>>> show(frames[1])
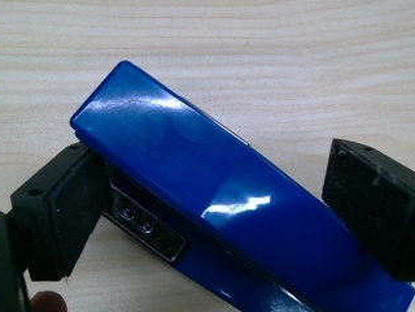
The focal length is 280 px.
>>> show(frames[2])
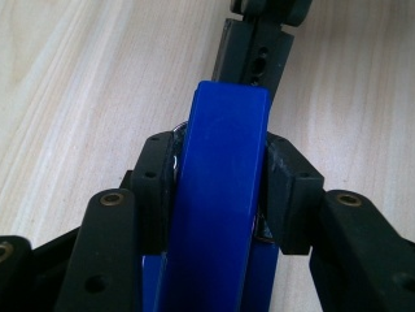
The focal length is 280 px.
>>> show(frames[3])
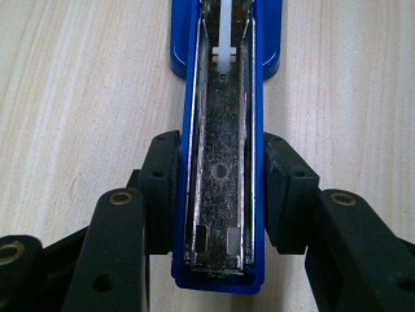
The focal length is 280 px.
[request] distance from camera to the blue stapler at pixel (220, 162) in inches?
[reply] 3.4in
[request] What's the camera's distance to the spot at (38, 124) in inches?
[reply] 5.0in
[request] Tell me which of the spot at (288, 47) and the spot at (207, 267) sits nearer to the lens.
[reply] the spot at (207, 267)
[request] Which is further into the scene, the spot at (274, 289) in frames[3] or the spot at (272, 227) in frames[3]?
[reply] the spot at (274, 289) in frames[3]
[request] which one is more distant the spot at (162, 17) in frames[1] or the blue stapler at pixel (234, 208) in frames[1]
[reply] the spot at (162, 17) in frames[1]
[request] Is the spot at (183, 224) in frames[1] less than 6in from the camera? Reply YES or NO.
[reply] YES
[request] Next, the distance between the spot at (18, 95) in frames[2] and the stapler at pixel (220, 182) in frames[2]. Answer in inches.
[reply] 5.7in
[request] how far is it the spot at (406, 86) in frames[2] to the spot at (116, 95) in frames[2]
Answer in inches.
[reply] 6.0in
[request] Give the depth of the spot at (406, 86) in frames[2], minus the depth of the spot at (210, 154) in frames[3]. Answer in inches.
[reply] 2.3in
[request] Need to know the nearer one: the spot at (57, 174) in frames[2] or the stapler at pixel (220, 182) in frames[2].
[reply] the stapler at pixel (220, 182) in frames[2]
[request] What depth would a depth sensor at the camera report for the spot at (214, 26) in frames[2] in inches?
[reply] 6.4in
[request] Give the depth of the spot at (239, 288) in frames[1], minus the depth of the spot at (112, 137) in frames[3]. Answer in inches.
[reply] -1.1in
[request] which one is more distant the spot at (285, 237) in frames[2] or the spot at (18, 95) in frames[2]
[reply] the spot at (18, 95) in frames[2]
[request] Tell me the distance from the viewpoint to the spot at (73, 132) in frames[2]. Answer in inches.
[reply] 5.8in
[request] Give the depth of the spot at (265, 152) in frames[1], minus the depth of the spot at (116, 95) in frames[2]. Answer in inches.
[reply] -0.8in
